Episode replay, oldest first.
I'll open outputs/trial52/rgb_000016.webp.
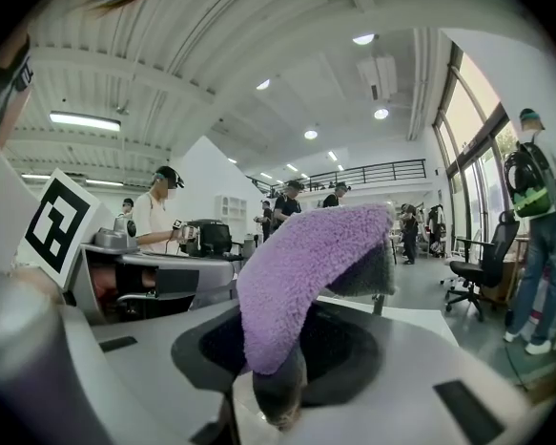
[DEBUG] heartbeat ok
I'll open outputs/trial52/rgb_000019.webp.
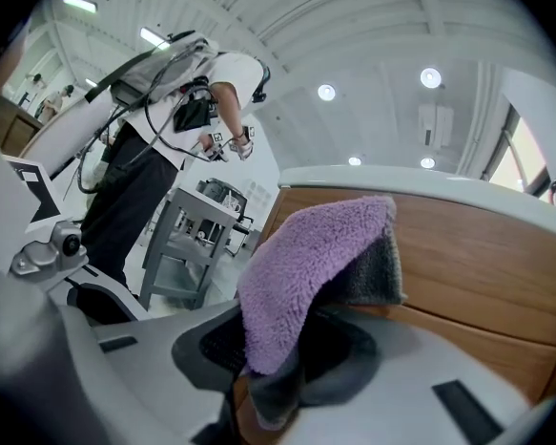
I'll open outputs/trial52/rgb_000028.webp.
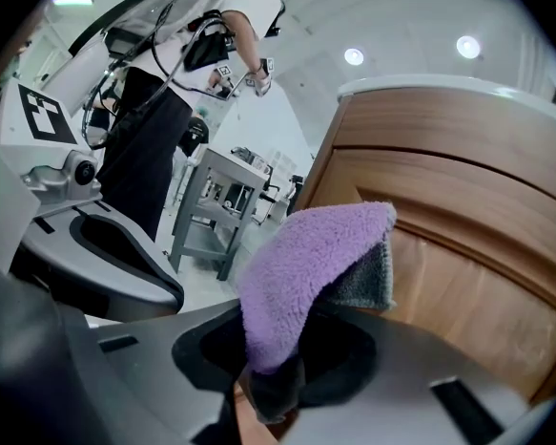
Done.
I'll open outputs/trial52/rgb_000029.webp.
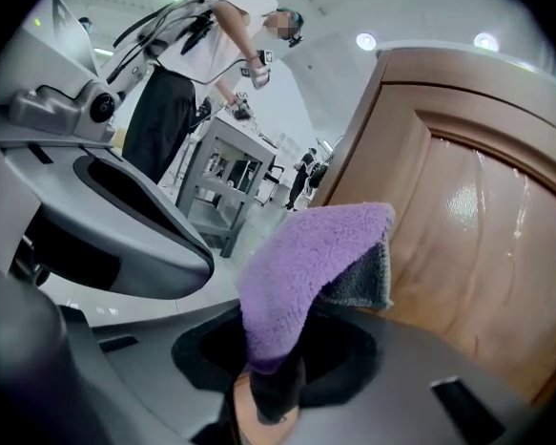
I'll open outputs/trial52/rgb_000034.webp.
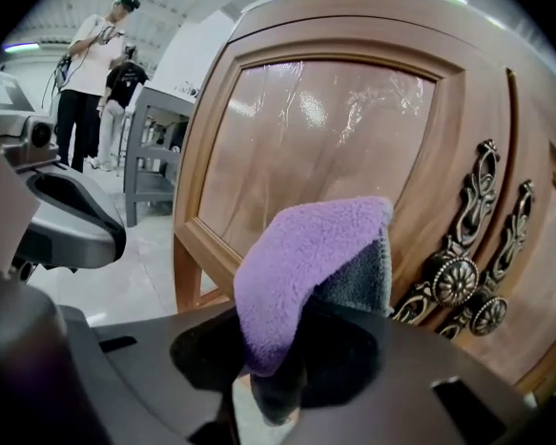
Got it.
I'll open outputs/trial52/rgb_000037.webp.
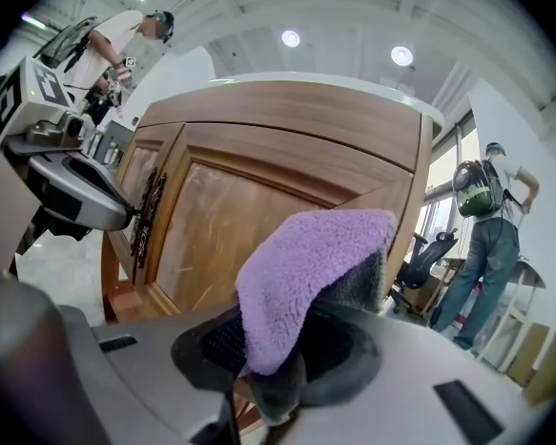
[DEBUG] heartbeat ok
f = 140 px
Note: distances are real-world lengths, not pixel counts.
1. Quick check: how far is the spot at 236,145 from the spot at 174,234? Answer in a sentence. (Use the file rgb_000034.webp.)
Measured point to point, the spot at 236,145 and the spot at 174,234 are 0.17 meters apart.
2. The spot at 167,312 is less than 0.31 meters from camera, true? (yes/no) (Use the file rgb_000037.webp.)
Yes
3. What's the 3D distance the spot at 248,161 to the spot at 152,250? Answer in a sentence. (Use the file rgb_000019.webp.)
As the crow flies, the spot at 248,161 to the spot at 152,250 is 3.59 meters.
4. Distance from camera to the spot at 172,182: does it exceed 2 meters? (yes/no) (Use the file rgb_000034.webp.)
No
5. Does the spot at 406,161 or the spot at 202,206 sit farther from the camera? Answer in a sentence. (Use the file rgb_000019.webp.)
Between the spot at 406,161 and the spot at 202,206, the more distant from the lens is the spot at 406,161.
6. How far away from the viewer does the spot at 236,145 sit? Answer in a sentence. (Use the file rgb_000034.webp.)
The spot at 236,145 lies at roughly 0.12 meters from the camera.
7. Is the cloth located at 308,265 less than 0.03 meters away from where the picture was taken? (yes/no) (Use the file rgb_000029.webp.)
No
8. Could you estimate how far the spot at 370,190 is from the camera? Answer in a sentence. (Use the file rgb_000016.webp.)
Relative to the camera, the spot at 370,190 sits at a depth of 5.01 meters.
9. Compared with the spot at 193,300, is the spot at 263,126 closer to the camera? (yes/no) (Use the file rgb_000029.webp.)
No
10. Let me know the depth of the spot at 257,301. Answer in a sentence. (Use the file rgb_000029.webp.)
From where the picture was taken, the spot at 257,301 is about 0.07 meters away.
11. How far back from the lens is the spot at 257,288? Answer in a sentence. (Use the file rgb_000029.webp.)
Seen from the camera, the spot at 257,288 lies at a depth of 0.07 meters.
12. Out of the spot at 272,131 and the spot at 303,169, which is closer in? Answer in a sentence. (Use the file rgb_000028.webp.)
Of the spot at 303,169 and the spot at 272,131, the one nearer the lens is the spot at 272,131.
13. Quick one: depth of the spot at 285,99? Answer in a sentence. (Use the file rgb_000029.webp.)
The distance between the lens and the spot at 285,99 is 3.04 meters.
